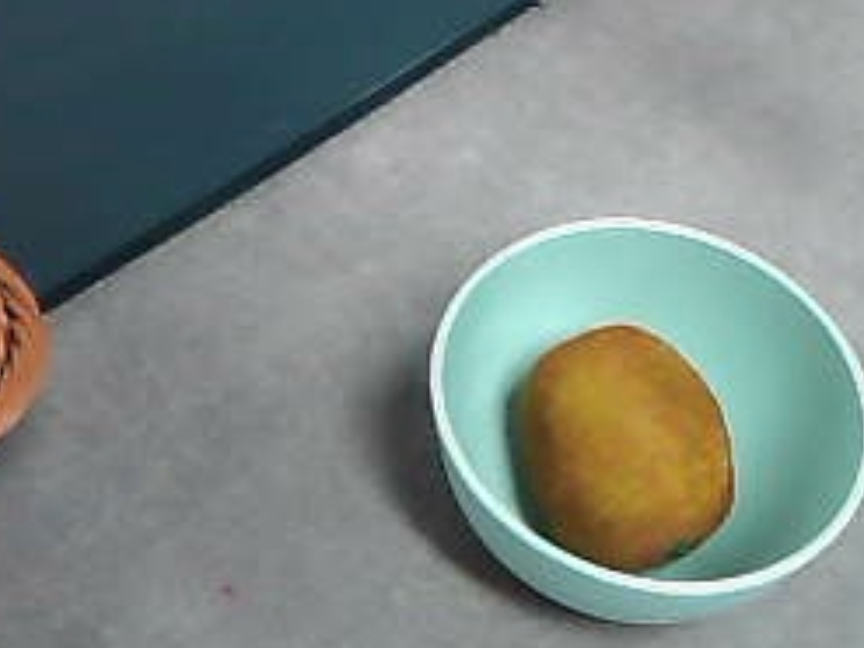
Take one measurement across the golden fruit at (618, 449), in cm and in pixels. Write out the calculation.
Physical size ~ 5.9 cm
Opposite edges: (519, 483), (721, 415)
Apparent size = sqrt((721 - 519)**2 + (483 - 415)**2) = 213 px
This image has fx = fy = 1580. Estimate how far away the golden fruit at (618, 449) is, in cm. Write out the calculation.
Depth = focal length * physical size / apparent size = 1580 * 5.9 / 213 = 43.8 cm
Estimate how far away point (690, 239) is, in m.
0.459
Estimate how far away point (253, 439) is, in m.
0.452
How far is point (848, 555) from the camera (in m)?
0.468
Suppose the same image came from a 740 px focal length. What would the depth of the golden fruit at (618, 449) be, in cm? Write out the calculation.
Depth = focal length * physical size / apparent size = 740 * 5.9 / 213 = 20.5 cm
